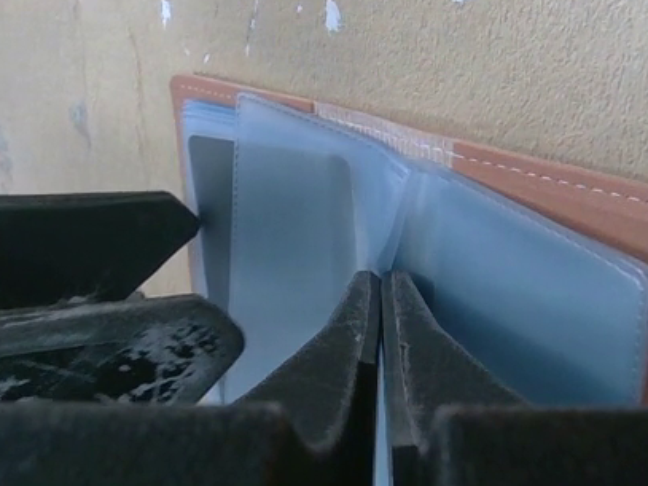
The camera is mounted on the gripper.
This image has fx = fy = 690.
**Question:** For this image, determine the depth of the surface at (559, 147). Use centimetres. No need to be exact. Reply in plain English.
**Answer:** Relative to the camera, the surface at (559, 147) sits at a depth of 11 centimetres.

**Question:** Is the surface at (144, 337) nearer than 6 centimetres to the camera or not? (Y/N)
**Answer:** N

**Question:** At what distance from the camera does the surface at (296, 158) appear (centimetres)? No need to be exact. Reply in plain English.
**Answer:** In camera coordinates, the surface at (296, 158) has a depth of 16 centimetres.

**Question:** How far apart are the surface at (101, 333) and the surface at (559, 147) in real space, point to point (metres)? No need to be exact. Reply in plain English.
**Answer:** The Euclidean distance from the surface at (101, 333) to the surface at (559, 147) measures 0.08 metres.

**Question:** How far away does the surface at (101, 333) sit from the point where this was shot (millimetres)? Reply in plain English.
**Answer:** The surface at (101, 333) has a depth from the camera of 108 millimetres.

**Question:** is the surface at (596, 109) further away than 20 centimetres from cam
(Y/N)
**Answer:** N

